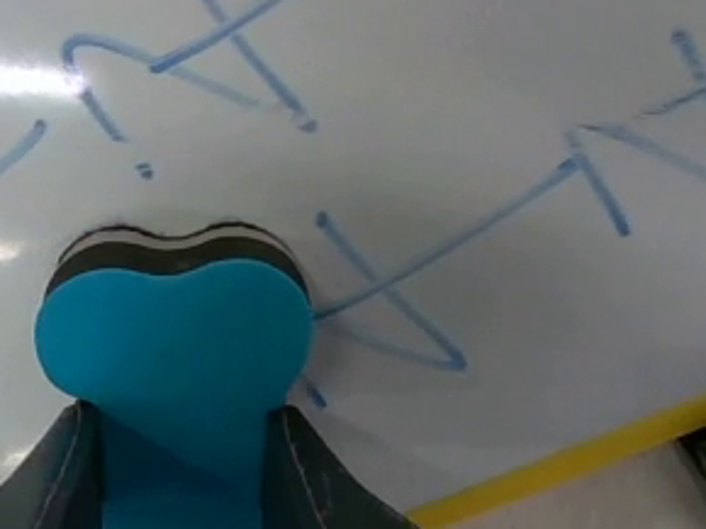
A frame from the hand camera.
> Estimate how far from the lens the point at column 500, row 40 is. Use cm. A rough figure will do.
15
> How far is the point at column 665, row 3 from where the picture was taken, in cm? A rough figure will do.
15
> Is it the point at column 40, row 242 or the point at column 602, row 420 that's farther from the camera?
point at column 602, row 420
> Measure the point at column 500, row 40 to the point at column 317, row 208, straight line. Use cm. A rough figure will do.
4
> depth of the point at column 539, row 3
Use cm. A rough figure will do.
15
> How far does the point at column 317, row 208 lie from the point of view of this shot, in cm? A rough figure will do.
15
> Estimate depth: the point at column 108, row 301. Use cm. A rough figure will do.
14
